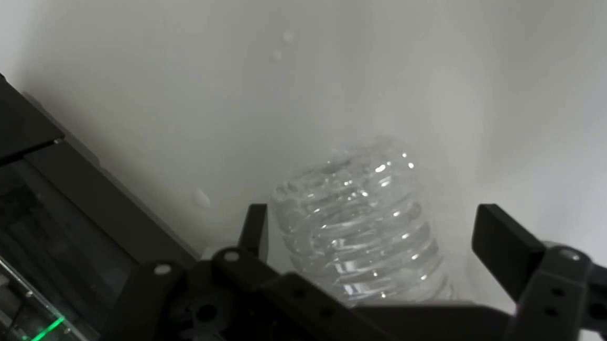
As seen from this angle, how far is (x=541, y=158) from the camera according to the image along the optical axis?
0.17 meters

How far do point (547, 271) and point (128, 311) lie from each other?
0.11 meters

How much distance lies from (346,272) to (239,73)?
0.397ft

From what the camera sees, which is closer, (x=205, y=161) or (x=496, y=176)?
(x=496, y=176)

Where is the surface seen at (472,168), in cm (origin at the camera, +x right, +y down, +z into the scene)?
(7.9, -0.1, 18.1)

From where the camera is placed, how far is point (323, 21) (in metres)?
0.18

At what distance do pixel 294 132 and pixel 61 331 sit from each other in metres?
0.14

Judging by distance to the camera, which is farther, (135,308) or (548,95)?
(548,95)

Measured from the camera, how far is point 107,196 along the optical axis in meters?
0.22

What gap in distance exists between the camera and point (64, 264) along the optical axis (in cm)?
18.7

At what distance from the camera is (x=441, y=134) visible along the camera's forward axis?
18.1 centimetres

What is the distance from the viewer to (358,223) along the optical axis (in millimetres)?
200

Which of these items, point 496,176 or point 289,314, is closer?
point 289,314

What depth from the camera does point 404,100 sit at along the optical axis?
181 millimetres

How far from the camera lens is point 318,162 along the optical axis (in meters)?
0.21

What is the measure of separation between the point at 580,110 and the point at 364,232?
0.353 feet

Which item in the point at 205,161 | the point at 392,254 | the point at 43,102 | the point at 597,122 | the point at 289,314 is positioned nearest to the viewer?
the point at 289,314

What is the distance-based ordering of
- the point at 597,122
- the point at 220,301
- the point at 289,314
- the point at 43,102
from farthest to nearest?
the point at 43,102, the point at 597,122, the point at 220,301, the point at 289,314

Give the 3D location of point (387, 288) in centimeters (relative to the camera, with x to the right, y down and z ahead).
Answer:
(4.4, 6.2, 20.1)

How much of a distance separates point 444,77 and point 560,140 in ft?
0.18

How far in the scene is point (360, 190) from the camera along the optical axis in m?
0.20

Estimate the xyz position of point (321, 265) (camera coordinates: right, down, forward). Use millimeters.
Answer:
(10, 52, 210)

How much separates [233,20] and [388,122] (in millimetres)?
95
